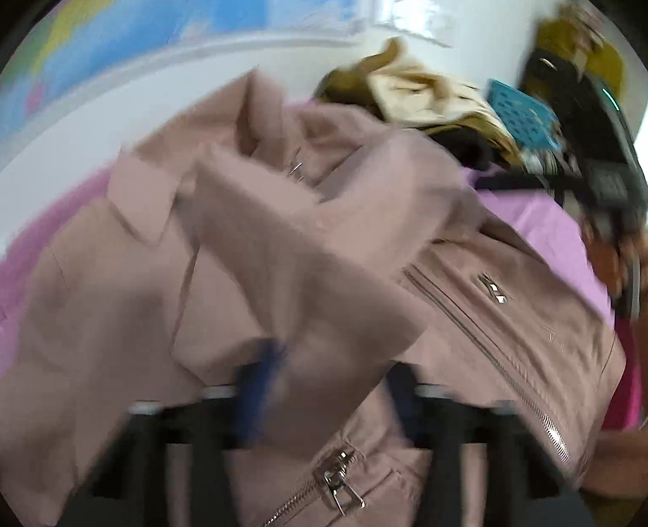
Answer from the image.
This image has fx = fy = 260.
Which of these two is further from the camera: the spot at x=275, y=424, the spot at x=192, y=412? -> spot at x=275, y=424
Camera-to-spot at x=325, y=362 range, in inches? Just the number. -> 4.2
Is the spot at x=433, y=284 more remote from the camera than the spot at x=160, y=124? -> No.
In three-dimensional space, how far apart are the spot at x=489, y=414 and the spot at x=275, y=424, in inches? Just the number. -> 3.8
